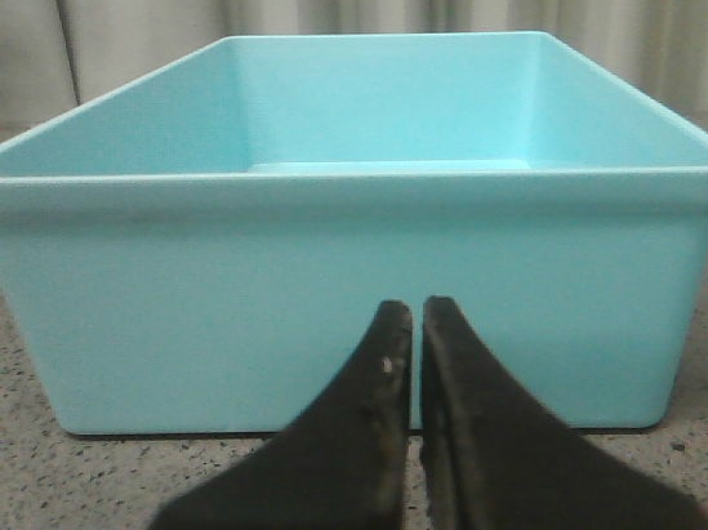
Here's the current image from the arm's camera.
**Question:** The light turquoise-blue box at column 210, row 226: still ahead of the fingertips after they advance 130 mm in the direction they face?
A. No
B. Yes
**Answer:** A

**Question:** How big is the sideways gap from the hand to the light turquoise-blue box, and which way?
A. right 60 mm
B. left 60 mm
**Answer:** B

